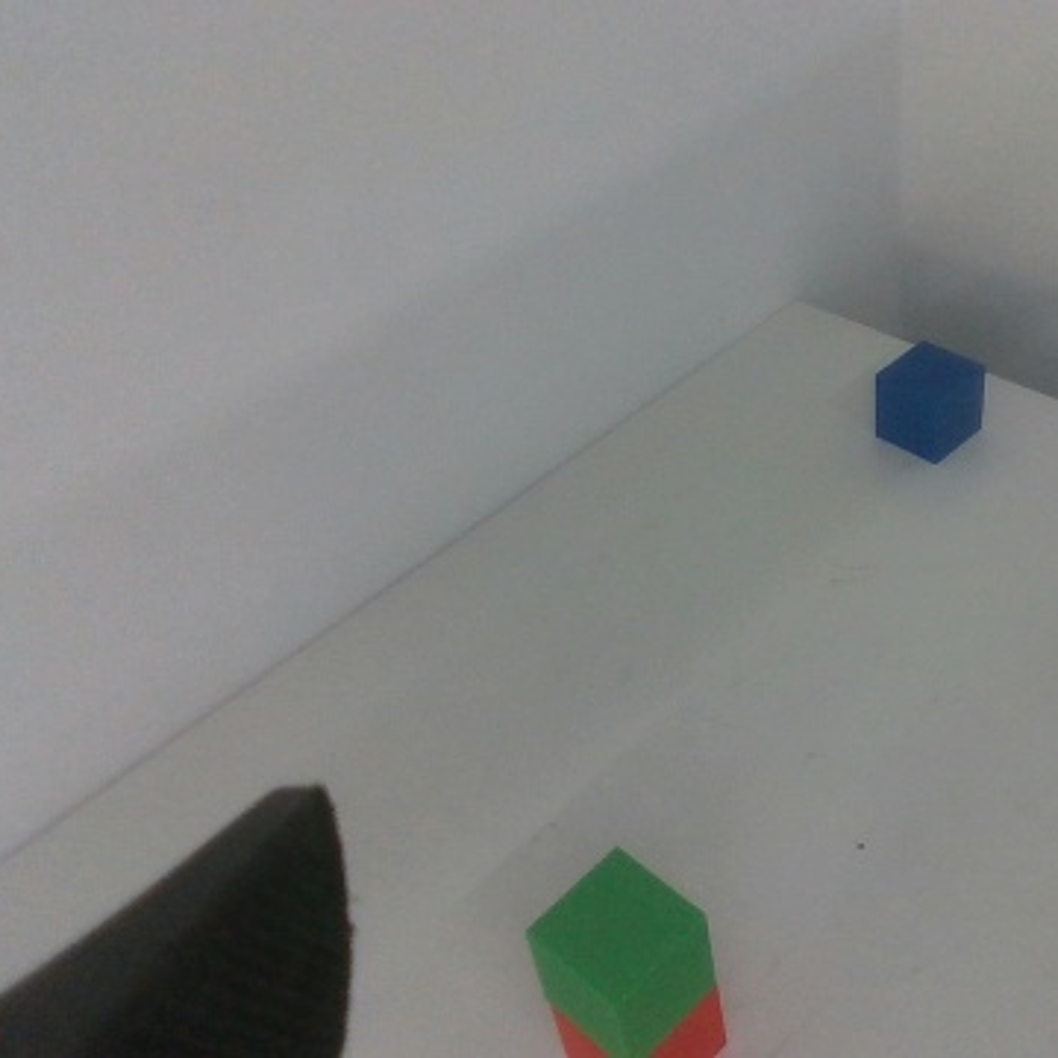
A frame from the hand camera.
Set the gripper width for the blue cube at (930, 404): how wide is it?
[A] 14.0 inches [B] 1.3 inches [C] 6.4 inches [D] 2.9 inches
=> [D] 2.9 inches
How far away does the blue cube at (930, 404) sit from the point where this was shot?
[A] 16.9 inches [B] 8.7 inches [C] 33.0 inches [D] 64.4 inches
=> [C] 33.0 inches
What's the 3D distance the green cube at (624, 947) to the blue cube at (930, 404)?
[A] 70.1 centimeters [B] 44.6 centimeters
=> [B] 44.6 centimeters
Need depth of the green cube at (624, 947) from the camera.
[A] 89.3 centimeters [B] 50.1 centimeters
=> [B] 50.1 centimeters
